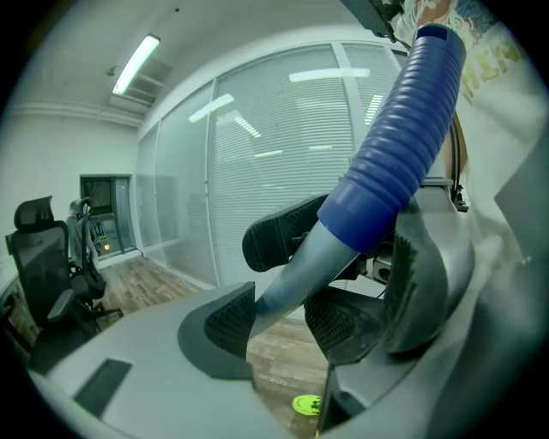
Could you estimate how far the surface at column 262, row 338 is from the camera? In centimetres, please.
83.9 centimetres.
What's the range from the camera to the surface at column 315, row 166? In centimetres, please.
78.3 centimetres.
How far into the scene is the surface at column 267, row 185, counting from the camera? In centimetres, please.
90.9 centimetres.
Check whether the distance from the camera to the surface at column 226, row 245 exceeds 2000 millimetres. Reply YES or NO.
NO.
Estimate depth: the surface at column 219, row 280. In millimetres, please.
1222 millimetres.
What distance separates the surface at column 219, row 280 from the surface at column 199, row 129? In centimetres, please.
158.7 centimetres.
